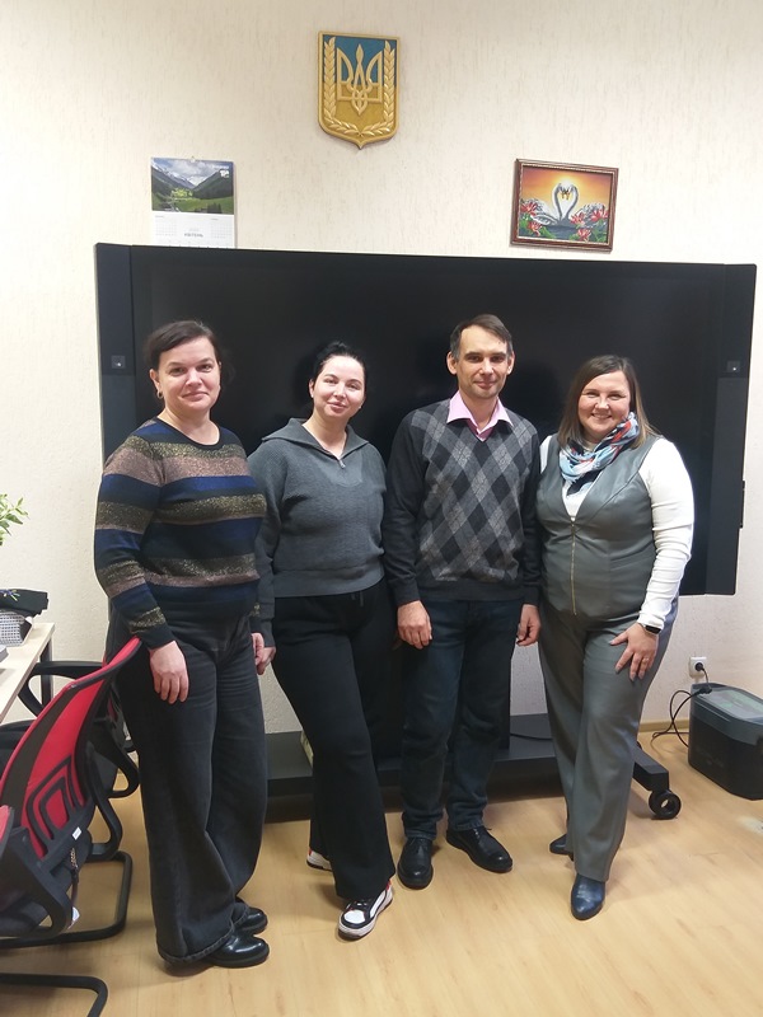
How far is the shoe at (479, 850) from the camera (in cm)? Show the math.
Edge pixels: (450, 829), (506, 873)
Real size across the view ≈ 24.0 cm
Size in pixels = √((506 − 450)² + (873 − 829)²) = 71 px
Focal length ≈ 760 px
Depth = focal length × real size ÷ size in pixels = 760 × 24.0 ÷ 71 = 256.9 cm
